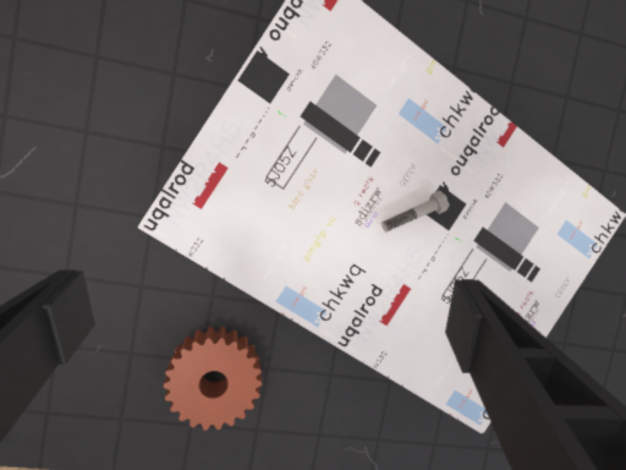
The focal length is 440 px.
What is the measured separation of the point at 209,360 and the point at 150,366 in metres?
0.037

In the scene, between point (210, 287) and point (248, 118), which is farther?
point (210, 287)

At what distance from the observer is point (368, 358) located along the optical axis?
0.227 m

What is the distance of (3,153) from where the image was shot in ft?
0.681

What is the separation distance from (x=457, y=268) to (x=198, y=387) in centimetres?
14.5

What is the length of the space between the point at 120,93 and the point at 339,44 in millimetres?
108

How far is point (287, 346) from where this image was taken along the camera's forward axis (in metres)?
0.242

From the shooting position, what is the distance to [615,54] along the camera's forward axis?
25.6 centimetres

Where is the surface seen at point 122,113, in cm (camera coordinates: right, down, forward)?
(-9.3, -5.9, 21.4)

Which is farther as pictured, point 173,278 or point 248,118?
point 173,278

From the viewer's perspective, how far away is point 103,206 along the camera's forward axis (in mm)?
218

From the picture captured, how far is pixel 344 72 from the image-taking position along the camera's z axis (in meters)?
0.209

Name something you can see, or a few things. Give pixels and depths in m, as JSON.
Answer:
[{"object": "bolt", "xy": [417, 212], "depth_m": 0.215}, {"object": "book", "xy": [360, 162], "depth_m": 0.215}, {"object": "gear", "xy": [213, 394], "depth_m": 0.223}]

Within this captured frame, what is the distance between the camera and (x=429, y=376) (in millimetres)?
234

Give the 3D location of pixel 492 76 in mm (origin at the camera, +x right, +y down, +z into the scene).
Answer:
(100, -88, 244)

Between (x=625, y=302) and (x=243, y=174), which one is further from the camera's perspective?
(x=625, y=302)

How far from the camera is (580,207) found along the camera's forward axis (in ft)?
0.781

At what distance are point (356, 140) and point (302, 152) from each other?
27mm
